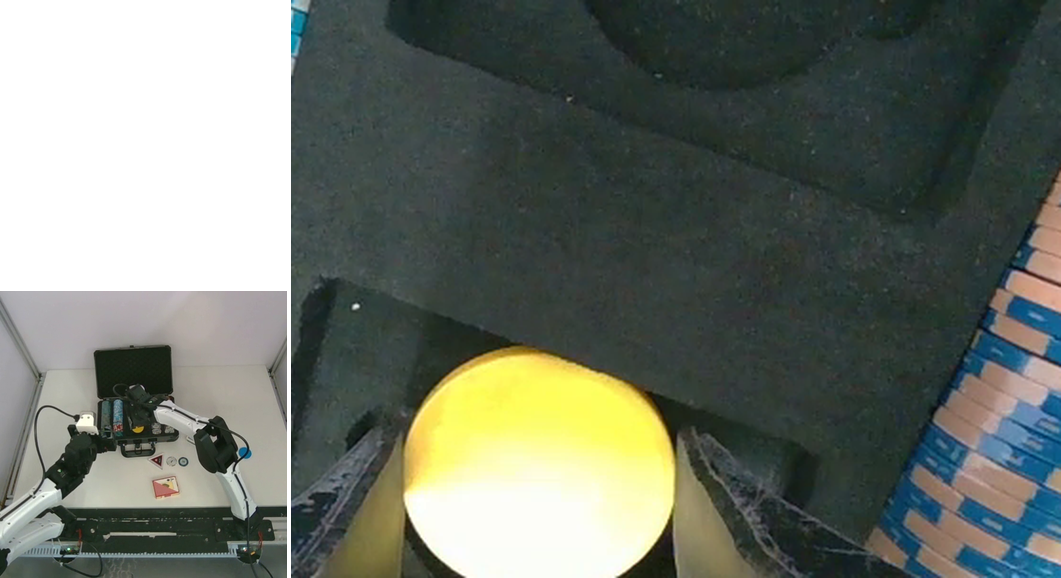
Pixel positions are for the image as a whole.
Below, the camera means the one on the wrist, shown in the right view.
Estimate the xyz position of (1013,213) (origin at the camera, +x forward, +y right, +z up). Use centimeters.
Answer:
(13.2, 4.9, 1.1)

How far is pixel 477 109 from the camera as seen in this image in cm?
12.7

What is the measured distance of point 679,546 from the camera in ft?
0.432

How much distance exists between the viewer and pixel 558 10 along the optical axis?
0.133 meters

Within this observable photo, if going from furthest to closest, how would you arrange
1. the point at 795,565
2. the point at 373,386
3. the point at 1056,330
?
the point at 373,386, the point at 1056,330, the point at 795,565

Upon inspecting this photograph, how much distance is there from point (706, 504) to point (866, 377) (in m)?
0.039

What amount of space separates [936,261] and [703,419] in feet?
0.152

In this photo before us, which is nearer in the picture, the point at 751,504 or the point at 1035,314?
the point at 751,504

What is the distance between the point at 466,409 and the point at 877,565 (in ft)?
0.240

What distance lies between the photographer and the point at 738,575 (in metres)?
0.093

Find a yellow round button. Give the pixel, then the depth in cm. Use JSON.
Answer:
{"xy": [538, 510], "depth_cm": 14.0}

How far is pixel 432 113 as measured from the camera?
4.98 inches

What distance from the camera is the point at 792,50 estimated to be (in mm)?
143

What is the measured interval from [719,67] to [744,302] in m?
0.040

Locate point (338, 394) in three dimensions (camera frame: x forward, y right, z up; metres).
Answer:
(0.147, -0.064, -0.020)

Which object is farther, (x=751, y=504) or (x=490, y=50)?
(x=490, y=50)

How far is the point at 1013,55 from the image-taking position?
0.424 feet

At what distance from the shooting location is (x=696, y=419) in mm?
147
